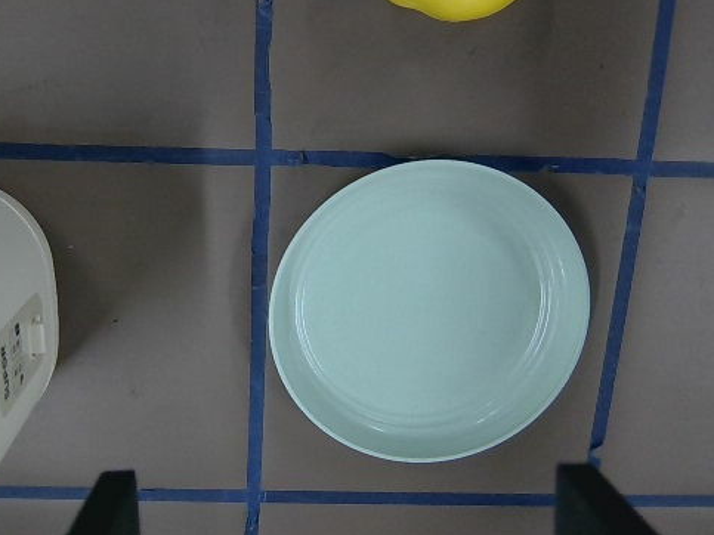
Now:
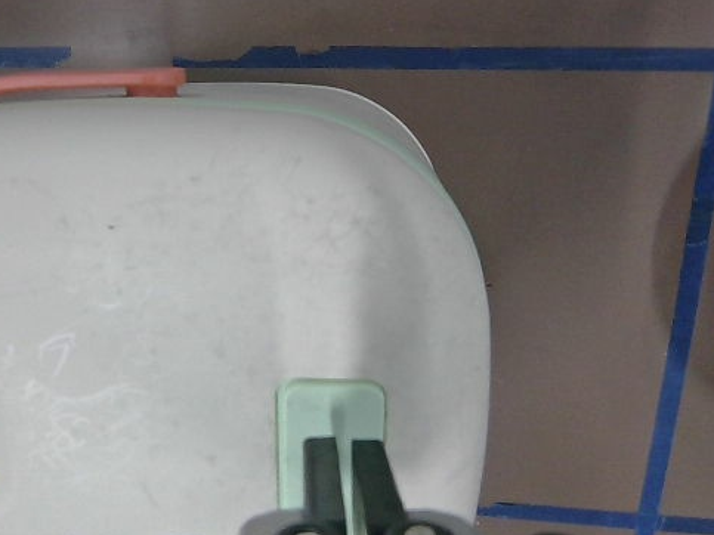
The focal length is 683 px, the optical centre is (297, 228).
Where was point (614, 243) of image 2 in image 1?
[201, 287]
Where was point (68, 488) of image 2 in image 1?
out of view
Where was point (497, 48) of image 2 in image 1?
[100, 145]
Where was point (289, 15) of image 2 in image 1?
out of view
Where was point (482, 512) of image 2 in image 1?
[131, 497]
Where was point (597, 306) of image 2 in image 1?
[196, 334]
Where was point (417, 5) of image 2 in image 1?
[38, 113]
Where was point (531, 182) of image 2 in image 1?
[137, 243]
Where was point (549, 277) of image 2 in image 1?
[158, 313]
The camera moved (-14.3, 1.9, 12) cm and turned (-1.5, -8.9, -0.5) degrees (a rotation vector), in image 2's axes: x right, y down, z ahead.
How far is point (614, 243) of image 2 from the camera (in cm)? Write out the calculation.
Same point in image 1: (201, 287)
Lens distortion: small
With the camera's turn undone = (201, 287) rotated by (1.5, 8.9, 0.5) degrees = (307, 268)
Parallax in x = 307 - 614 = -307 px
Pixels from centre = 307 - 297 = 10 px
Depth = (focal length * move right - pixels from centre * move ahead) / parallax = (683 * (-14.3) - 10 * 12) / (-307) = (-9766.9 - 120) / (-307) = -9886.9 / (-307) = 32.2 cm
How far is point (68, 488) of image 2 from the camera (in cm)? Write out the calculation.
Same point in image 1: out of view, so can't triangulate
Estimated depth ~ 17.5 cm
